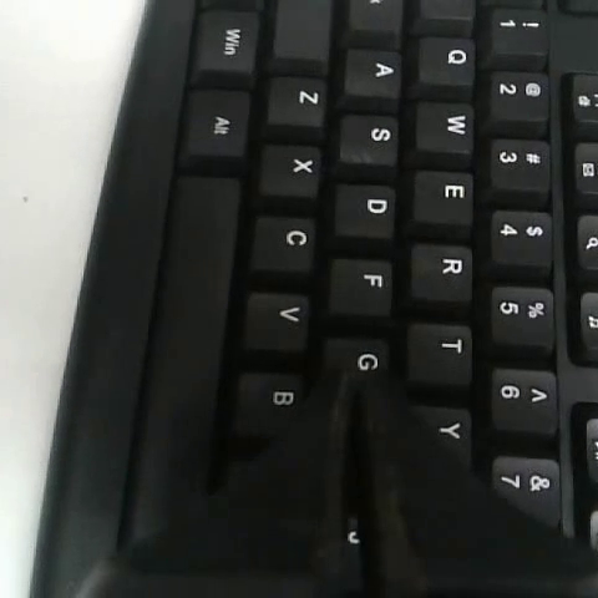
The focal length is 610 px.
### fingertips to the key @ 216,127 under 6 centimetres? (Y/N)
N.

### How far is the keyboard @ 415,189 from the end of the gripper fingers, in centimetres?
6.4

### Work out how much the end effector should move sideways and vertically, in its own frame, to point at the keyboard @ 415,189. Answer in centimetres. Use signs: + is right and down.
(1.6, -4.0)

